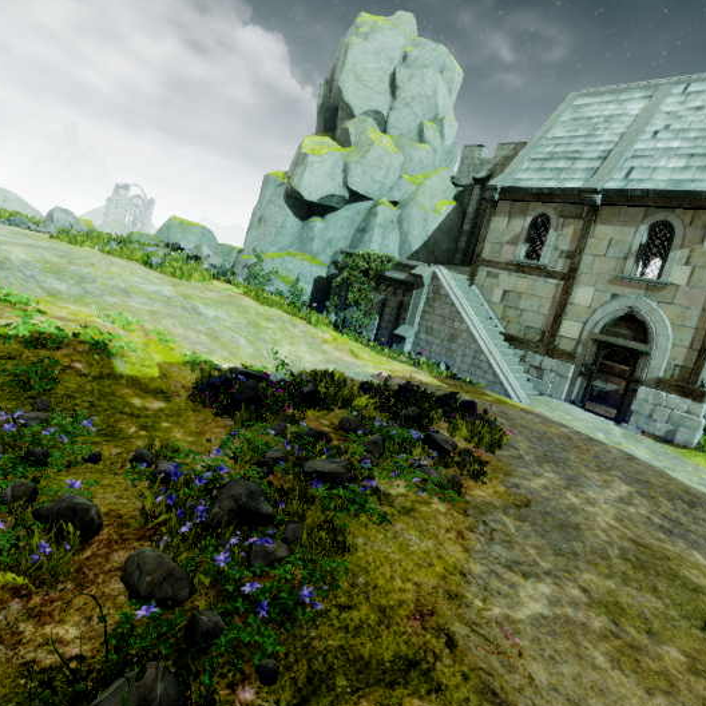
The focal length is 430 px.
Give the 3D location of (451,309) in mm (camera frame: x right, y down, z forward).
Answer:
(3659, -1664, 15892)

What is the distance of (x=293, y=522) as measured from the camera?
4.30 m

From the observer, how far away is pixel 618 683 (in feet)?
11.5

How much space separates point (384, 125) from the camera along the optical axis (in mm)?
24627

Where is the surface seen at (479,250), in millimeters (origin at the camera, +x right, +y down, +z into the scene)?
(5386, -4407, 18046)

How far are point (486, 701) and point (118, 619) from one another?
251cm

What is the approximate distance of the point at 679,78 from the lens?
16.7 metres

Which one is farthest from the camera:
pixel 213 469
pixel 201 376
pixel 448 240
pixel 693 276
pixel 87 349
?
pixel 448 240

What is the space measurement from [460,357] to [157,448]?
1227cm

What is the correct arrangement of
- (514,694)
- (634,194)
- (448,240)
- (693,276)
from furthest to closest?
(448,240)
(634,194)
(693,276)
(514,694)

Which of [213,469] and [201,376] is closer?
[213,469]

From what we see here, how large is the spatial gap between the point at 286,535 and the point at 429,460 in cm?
348

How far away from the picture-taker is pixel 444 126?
2421cm

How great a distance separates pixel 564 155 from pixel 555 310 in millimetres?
6613

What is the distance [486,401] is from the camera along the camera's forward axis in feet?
41.9

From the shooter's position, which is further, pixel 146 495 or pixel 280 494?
pixel 280 494

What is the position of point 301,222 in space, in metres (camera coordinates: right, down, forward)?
(-2.80, -7.16, 22.90)

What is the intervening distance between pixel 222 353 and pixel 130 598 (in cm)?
716

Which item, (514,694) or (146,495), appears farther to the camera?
(146,495)

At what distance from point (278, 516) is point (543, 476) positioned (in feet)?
17.6

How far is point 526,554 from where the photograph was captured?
5.02 meters

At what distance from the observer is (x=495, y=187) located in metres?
17.0

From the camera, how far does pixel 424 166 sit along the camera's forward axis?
943 inches
